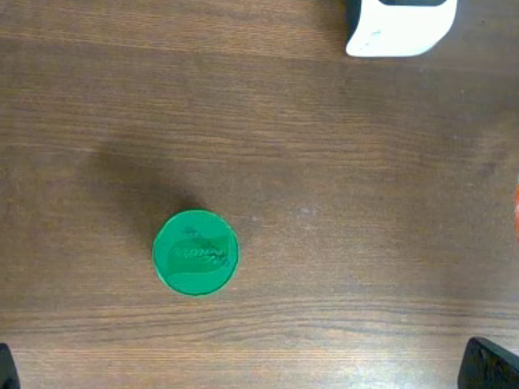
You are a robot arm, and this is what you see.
lateral correction for the green container at (195, 249) ... left
tool tip to the green container at (195, 249) along axis (cm) ... 22.0
